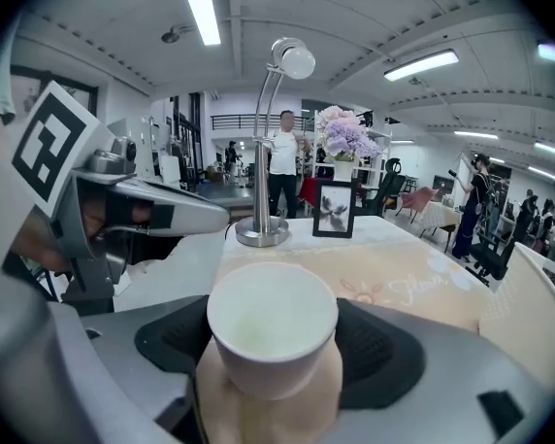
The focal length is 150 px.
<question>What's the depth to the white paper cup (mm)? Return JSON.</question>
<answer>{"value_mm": 64}</answer>
